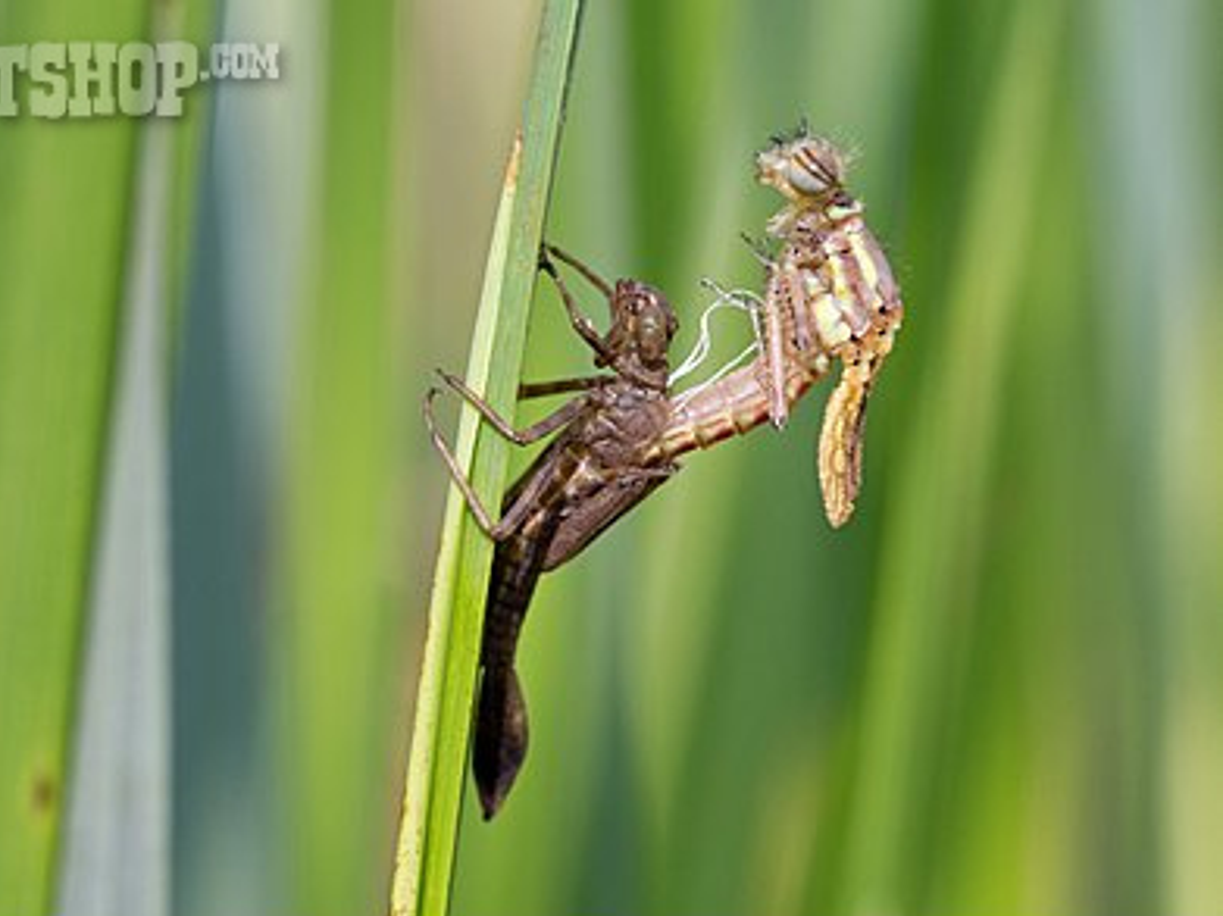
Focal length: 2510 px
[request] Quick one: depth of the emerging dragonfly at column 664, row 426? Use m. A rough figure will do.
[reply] 0.09 metres
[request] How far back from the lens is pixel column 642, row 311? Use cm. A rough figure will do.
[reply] 9 centimetres
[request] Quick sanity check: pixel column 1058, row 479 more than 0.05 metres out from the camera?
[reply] Yes
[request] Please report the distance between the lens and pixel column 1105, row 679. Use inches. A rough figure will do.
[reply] 4 inches
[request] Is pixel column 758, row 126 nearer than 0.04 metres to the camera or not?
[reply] No
